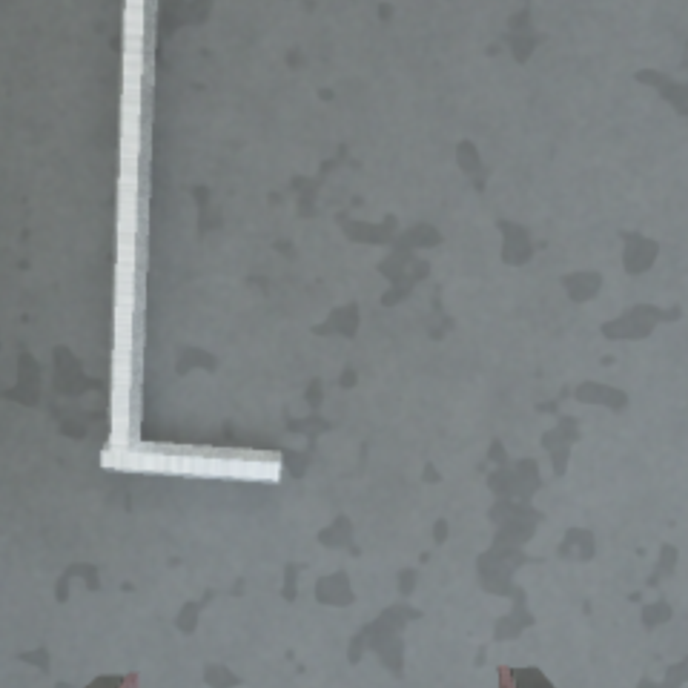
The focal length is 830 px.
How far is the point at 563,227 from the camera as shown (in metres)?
0.133

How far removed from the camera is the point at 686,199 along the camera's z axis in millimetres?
132

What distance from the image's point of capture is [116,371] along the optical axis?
135 millimetres

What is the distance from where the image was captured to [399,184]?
134 millimetres

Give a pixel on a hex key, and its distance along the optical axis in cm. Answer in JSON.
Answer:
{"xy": [133, 276], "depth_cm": 13.3}

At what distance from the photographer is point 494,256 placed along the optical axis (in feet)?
0.441

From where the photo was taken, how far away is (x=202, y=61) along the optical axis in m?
0.132
